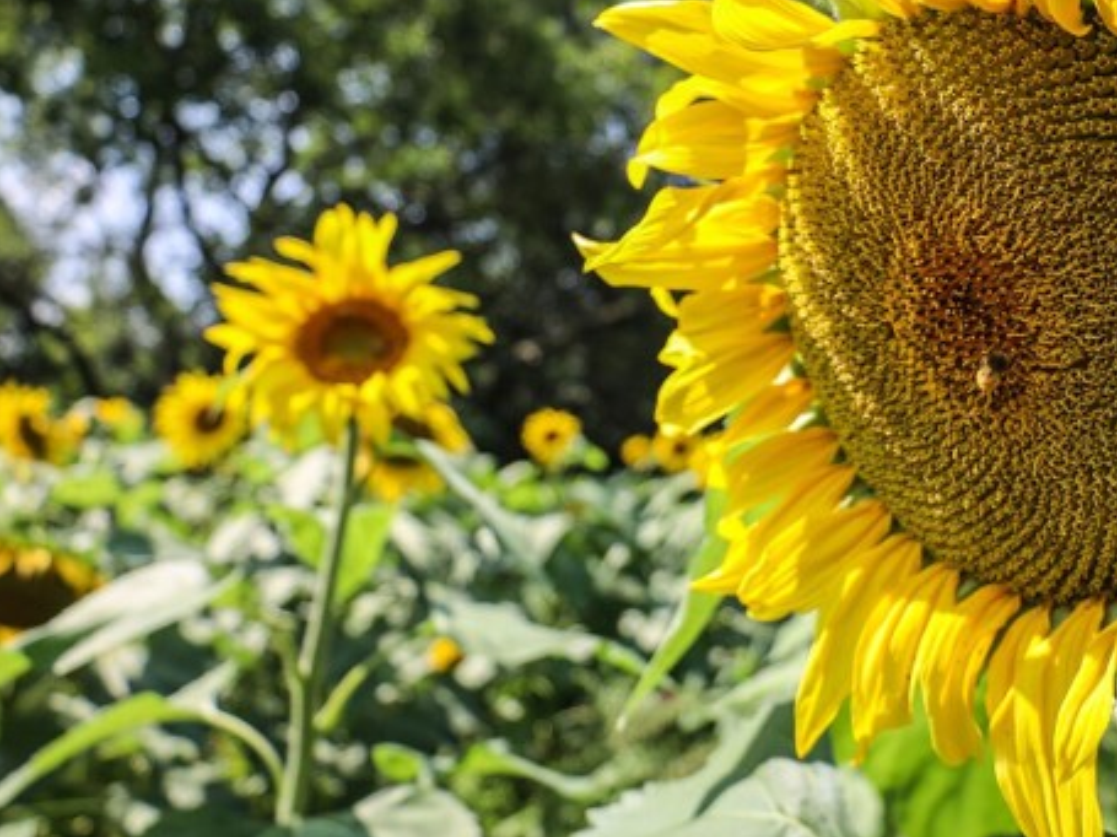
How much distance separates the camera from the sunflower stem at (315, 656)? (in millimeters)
About 1259 mm.
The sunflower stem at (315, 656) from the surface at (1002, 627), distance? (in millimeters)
About 545 mm.
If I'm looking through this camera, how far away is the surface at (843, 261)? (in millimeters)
About 877 mm.
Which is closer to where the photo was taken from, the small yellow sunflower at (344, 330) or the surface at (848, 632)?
The surface at (848, 632).
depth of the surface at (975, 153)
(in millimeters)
About 832 mm.
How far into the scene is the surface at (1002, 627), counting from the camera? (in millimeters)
About 863 mm.
